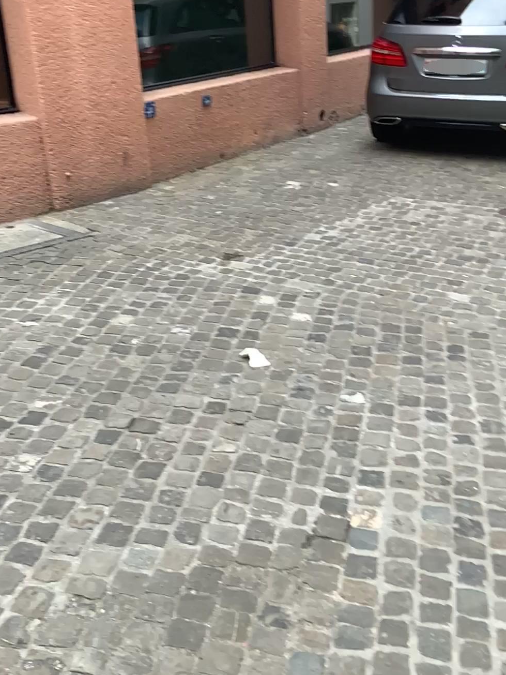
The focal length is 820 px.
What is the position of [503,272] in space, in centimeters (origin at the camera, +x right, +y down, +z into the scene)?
(135, -35, 445)

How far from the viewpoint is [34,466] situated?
2714 millimetres

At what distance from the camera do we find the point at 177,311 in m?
3.91

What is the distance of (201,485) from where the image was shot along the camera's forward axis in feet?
8.70

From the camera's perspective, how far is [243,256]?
4.63 m

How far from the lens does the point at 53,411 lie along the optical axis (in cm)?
304

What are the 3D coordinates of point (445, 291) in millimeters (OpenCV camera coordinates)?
(978, -232, 4202)

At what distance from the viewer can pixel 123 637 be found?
2.07m

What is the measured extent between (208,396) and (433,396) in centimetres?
87

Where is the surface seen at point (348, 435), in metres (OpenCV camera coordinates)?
(0.34, 0.35, 2.96)

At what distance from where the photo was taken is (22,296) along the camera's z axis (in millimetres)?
4040

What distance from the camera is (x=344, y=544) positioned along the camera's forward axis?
2417 mm

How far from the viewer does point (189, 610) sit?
2.16m

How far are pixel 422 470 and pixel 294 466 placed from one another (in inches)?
16.6
